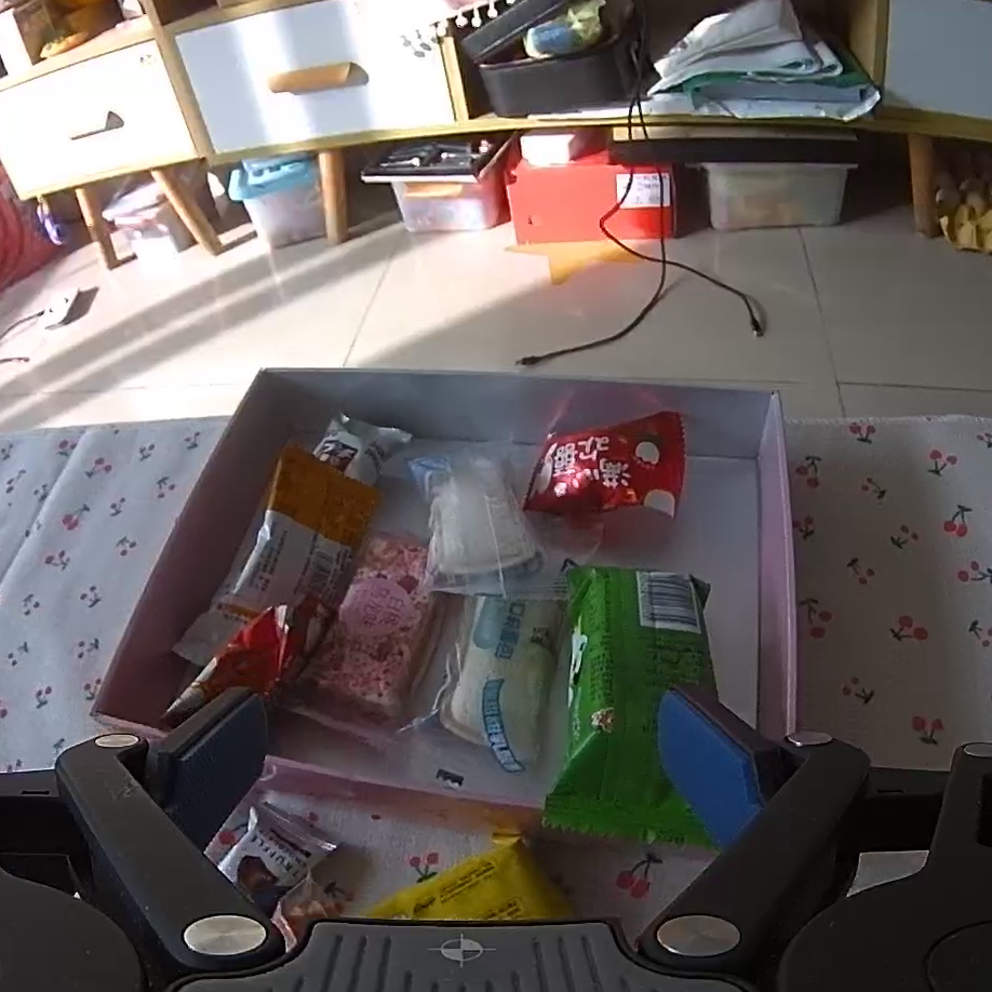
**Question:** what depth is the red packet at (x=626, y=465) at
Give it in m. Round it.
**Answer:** 0.33m

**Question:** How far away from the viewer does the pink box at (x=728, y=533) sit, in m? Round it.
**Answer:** 0.34m

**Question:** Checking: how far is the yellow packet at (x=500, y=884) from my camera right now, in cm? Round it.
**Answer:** 24cm

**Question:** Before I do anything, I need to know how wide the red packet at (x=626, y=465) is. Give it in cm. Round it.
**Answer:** 4cm

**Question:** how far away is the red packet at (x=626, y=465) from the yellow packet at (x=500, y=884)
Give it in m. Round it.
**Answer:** 0.18m

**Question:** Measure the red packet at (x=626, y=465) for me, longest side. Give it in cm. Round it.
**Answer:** 6cm

